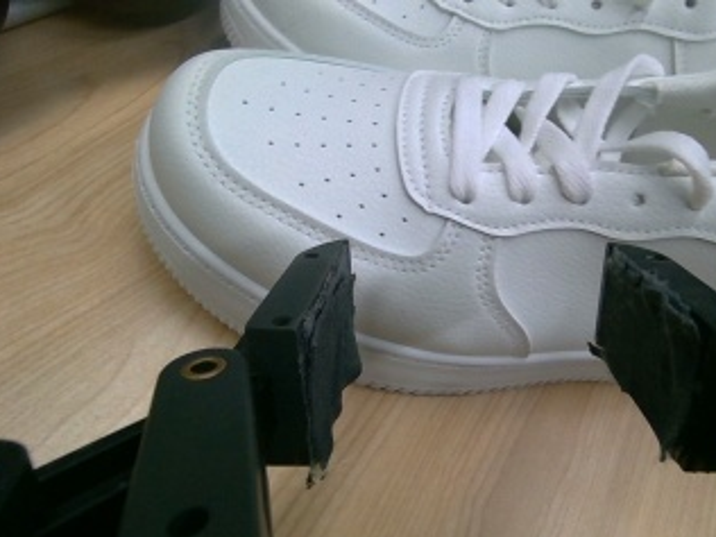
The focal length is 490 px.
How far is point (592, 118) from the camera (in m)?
0.145
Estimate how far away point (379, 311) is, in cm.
14.3
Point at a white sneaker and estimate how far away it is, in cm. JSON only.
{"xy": [307, 150], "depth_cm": 13.8}
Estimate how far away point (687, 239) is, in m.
0.141
